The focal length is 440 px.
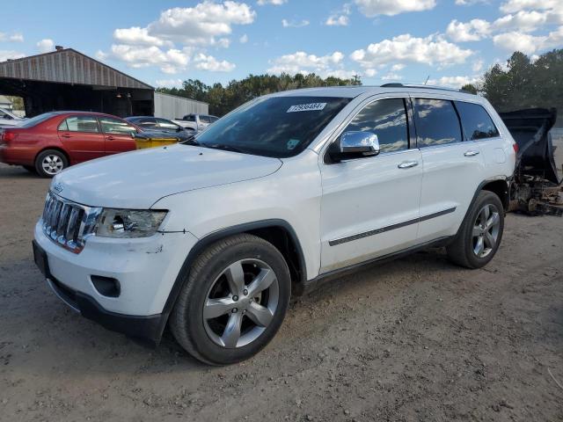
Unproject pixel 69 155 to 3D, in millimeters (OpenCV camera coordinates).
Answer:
(-4718, -1246, 9805)

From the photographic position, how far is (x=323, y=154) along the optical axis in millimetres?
3096

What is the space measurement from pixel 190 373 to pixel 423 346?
1600 millimetres

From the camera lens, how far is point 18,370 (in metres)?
2.69

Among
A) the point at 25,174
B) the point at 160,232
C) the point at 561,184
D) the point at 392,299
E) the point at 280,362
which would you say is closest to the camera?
the point at 160,232

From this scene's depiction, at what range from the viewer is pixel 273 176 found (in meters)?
2.83

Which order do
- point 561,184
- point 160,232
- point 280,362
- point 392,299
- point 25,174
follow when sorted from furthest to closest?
point 25,174 > point 561,184 > point 392,299 > point 280,362 > point 160,232

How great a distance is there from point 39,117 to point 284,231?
9214 mm

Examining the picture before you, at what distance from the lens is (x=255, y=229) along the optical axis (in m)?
2.76

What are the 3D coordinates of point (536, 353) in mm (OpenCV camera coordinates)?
(1750, 982, 3021)

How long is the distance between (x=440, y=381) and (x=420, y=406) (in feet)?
0.99

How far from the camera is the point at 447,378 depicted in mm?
2709

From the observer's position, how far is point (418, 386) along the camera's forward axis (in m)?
2.63

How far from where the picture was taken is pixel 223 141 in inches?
146

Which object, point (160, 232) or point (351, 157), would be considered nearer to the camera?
point (160, 232)

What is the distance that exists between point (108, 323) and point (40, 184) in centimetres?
776

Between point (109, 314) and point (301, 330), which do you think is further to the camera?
point (301, 330)

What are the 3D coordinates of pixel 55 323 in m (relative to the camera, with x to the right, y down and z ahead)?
(-1.66, 0.83, 3.24)

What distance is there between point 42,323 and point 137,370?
1000 millimetres

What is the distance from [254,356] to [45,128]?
864cm

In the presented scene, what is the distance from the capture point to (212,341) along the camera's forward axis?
267 centimetres

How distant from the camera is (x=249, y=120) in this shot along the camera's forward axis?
3.87 metres
